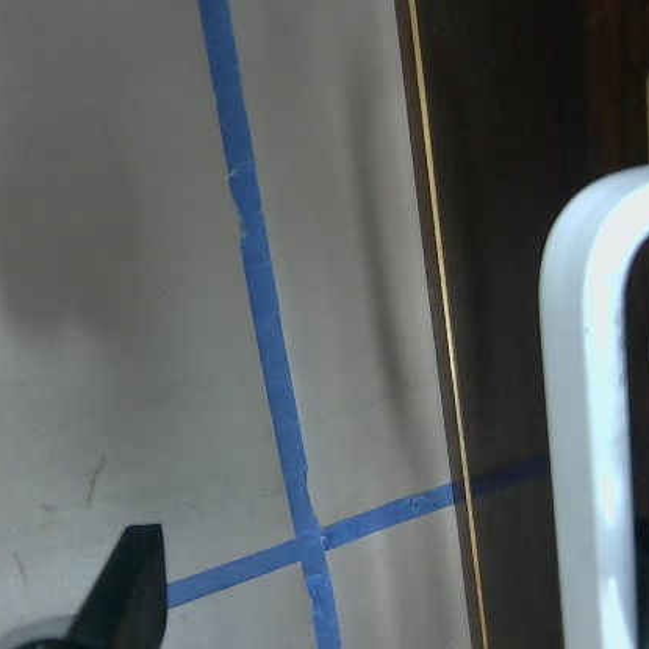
Query: Which way should I jog the tool to line it up with the white bar handle, left or right? Use a full sentence.
Result: In the photo, the white bar handle is found to the right of the gripper.
Query: In this wrist-cam shot, should you move up or down to point straight at the white bar handle? Use a full sentence.
Result: In this camera frame, the fingers aim at the white bar handle once they move up.
